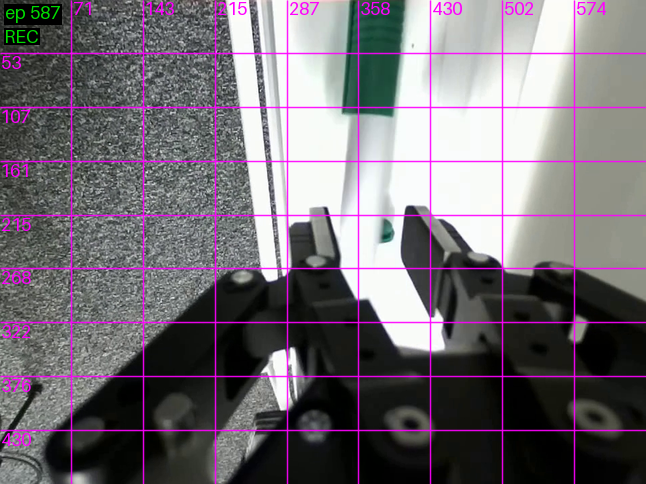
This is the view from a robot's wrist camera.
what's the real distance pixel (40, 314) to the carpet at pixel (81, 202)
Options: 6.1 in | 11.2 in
11.2 in

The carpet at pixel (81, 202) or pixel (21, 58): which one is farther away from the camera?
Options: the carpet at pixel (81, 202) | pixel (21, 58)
the carpet at pixel (81, 202)

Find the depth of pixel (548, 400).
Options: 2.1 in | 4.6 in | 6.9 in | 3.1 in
3.1 in

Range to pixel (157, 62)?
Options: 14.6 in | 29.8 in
29.8 in

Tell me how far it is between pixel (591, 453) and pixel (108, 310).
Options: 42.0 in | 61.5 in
42.0 in

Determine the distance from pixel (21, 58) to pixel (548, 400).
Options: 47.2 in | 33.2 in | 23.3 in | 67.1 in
33.2 in

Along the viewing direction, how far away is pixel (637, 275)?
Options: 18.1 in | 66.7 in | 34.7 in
18.1 in

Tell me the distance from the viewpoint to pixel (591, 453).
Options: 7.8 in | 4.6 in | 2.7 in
2.7 in

